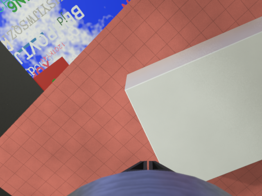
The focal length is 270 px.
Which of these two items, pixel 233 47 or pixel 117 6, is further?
pixel 117 6

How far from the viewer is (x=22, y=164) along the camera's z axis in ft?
1.08

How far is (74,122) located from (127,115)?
6.1 centimetres

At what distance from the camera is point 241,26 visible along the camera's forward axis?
0.27 meters

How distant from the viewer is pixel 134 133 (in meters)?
0.32

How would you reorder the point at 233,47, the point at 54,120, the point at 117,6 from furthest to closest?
1. the point at 54,120
2. the point at 117,6
3. the point at 233,47

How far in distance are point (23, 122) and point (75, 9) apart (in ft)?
0.46

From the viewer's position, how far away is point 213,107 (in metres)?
0.24

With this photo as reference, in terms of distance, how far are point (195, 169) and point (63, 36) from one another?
0.19 meters

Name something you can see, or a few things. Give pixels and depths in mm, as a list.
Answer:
- box (234, 94): 234 mm

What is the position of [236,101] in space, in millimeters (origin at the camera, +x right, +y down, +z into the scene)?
(93, 3, 236)

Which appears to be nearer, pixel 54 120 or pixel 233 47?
pixel 233 47

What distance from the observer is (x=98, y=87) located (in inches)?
11.85

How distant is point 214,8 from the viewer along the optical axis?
27.4 centimetres

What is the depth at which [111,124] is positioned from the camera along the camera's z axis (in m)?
0.31

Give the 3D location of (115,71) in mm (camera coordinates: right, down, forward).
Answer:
(-17, -28, 296)

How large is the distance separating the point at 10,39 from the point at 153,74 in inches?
6.17

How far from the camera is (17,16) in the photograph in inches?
11.09
